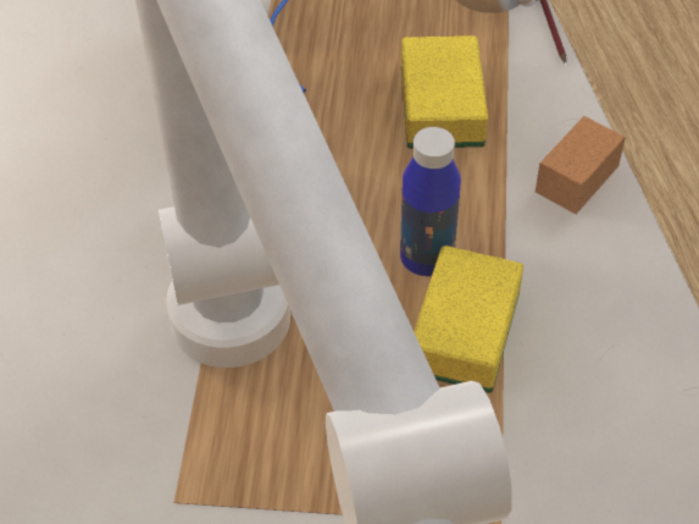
**Question:** Which object, the surface at (631,152) or the bottle at pixel (430,200), has more distance to the camera?
**Answer:** the surface at (631,152)

**Question:** Give me the depth of the surface at (419,475).
**Answer:** 592 mm

**Question:** Tell me the distance between the camera and the surface at (400,141).
**Answer:** 1102 mm

**Question:** which is nearer, the surface at (326,194) or the sponge at pixel (467,315)
**Answer:** the surface at (326,194)

**Question:** distance from camera to the surface at (273,48)?
**Answer:** 686 mm

**Question:** What's the distance from my viewpoint to the surface at (192,354)?
**Answer:** 952 mm

